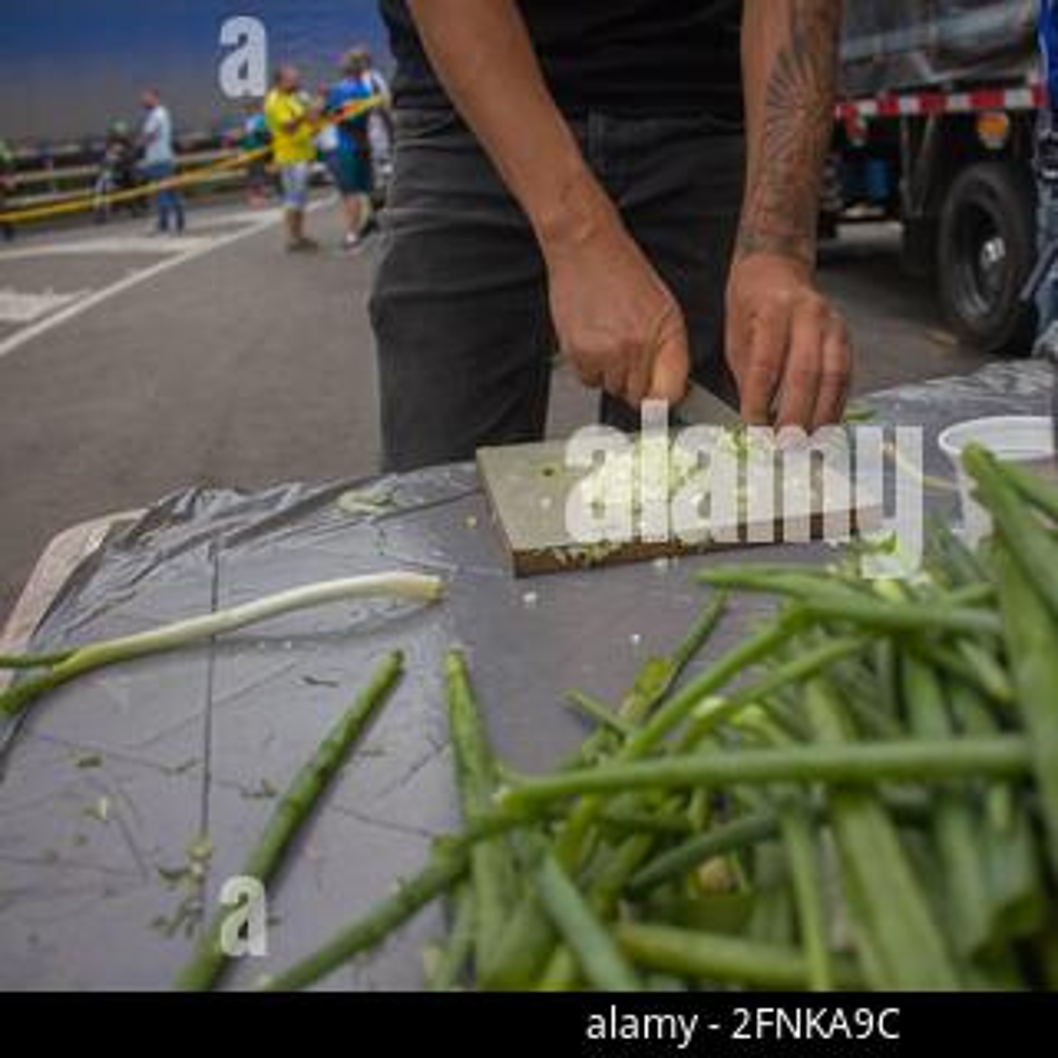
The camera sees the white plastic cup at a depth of 1.31 m.
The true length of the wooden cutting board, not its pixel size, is 0.28 m.
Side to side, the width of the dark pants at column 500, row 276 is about 0.39 m.
